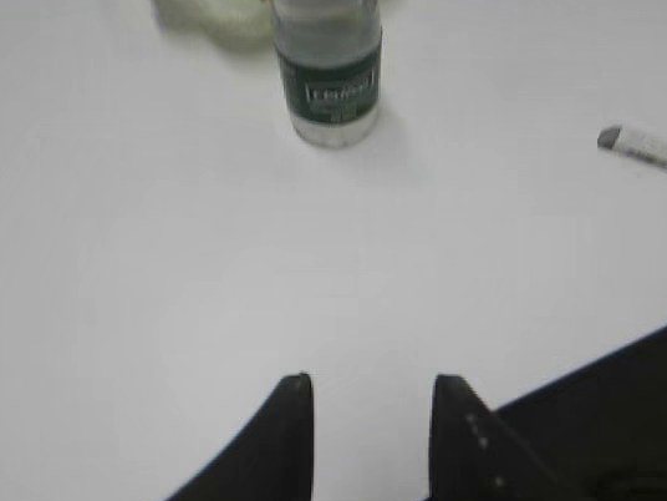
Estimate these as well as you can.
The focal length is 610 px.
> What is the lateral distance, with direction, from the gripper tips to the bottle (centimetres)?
left 2.1
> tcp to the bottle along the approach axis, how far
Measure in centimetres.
24.0
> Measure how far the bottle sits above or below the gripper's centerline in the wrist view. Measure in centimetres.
up 7.2
